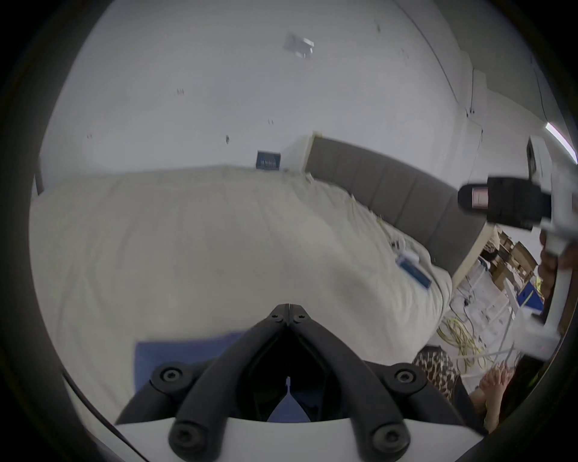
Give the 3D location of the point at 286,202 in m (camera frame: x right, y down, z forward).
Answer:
(-0.013, -0.111, 0.646)

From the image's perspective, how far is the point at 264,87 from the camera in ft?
2.726

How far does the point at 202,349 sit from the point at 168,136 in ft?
3.604

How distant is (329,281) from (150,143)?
3.833 feet

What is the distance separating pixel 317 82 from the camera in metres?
0.932

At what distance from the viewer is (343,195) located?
0.843 m

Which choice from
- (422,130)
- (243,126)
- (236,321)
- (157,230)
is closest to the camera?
(236,321)

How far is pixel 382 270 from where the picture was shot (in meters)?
0.439

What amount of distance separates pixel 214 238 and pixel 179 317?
0.695 ft

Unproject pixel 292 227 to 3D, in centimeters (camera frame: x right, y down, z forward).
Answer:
(0.8, -1.3, 51.0)

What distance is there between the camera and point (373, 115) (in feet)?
4.261

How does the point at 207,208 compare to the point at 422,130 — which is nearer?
the point at 207,208

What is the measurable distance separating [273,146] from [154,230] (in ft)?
3.298

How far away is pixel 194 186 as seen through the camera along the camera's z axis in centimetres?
61.5

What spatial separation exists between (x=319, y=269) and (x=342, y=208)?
403 millimetres

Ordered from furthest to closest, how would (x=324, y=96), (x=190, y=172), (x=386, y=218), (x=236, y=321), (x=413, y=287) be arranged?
(x=324, y=96) → (x=190, y=172) → (x=386, y=218) → (x=413, y=287) → (x=236, y=321)

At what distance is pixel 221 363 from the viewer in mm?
50

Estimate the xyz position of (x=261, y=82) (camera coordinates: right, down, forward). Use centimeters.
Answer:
(-17.9, -95.2, 80.2)

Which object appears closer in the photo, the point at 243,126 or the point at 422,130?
the point at 243,126

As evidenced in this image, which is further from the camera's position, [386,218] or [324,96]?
[324,96]

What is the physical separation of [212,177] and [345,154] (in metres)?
0.716

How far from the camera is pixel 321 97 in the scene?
1017 millimetres

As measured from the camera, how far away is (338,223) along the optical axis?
59.8 centimetres
